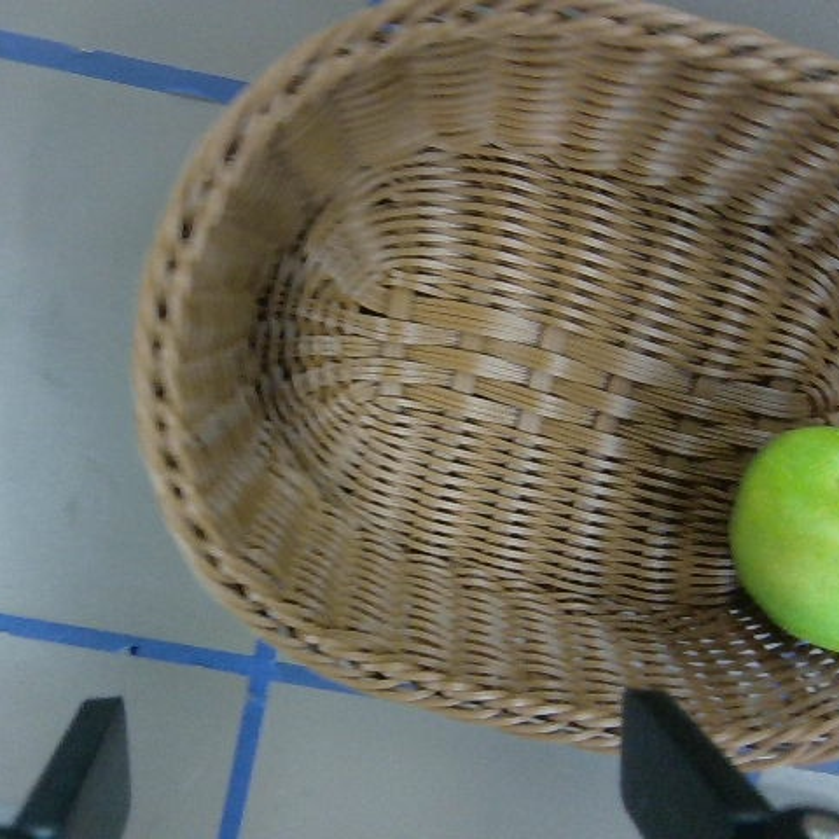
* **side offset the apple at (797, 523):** Right by 6.5 inches.
